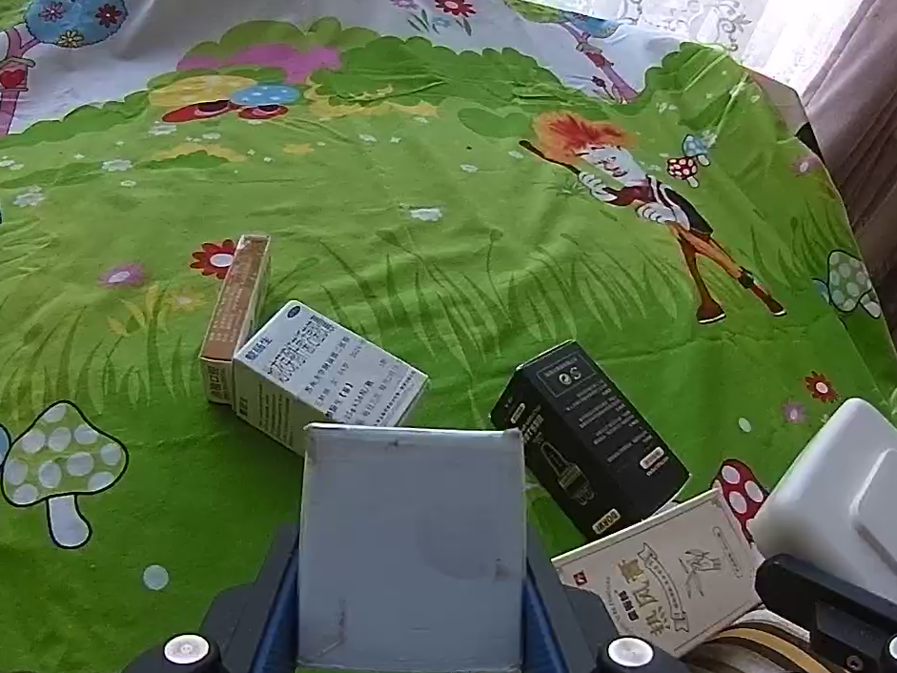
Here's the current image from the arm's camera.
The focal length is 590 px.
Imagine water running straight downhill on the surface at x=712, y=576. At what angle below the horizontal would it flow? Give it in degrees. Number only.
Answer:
2
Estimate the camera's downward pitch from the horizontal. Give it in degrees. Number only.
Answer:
46
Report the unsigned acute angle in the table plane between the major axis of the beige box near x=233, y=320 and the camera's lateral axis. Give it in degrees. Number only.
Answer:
89
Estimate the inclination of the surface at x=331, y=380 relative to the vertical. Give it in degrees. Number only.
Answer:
88
